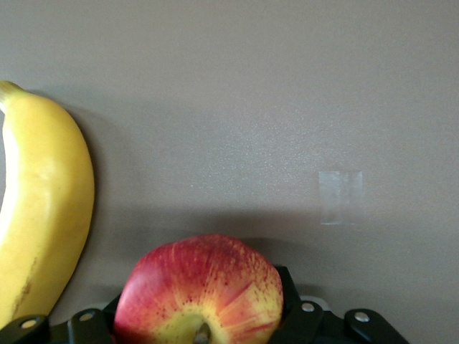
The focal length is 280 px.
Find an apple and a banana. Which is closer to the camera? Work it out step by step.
Apple: pixel (201, 289), depth ≈ 10.0 cm
Banana: pixel (48, 197), depth ≈ 13.9 cm
Depths: 10.0 < 13.9
Answer: apple
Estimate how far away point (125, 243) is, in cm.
16.7
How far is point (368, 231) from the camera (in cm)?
15.3
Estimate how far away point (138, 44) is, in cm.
17.4
